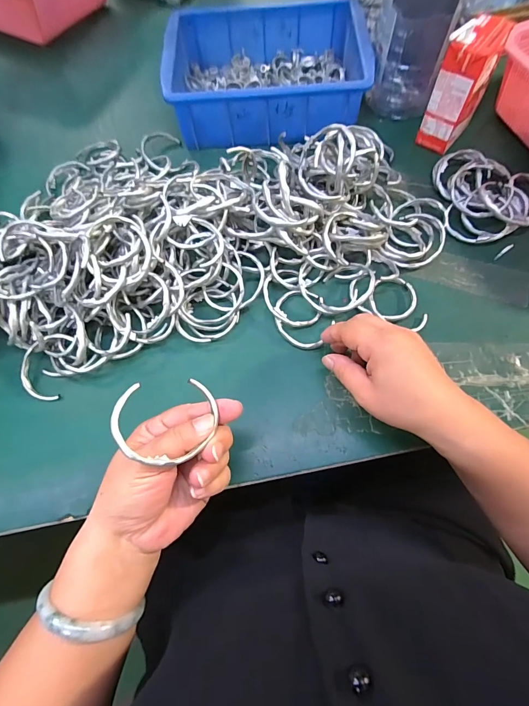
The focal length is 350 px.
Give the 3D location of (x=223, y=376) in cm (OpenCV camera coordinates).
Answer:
(-4.0, 2.4, 34.2)

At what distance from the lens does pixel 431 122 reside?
413 millimetres

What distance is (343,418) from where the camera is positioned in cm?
32.0

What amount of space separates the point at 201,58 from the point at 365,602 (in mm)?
649

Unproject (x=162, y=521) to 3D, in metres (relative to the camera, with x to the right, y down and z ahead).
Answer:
(-0.069, 0.114, 0.236)

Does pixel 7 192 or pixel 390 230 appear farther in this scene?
pixel 7 192

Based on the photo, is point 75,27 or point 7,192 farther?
point 75,27

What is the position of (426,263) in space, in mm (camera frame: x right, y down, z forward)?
(173, -95, 371)

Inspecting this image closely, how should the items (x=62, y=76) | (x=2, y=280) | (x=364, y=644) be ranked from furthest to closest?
(x=62, y=76) → (x=2, y=280) → (x=364, y=644)

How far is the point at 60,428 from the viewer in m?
0.328

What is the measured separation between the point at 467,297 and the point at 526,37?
0.314m

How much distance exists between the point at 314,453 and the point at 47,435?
247 millimetres

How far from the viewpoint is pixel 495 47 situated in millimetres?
345

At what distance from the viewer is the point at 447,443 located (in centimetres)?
25.1

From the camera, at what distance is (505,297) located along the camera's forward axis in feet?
1.168

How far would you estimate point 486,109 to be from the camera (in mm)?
447

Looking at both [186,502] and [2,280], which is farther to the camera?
[2,280]

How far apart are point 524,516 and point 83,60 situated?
80.1 cm

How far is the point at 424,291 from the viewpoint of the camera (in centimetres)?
36.4

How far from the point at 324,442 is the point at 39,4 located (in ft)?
2.316

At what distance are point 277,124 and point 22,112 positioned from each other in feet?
1.242

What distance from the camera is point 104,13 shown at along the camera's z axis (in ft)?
1.996

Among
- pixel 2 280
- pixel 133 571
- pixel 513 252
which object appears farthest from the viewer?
pixel 513 252
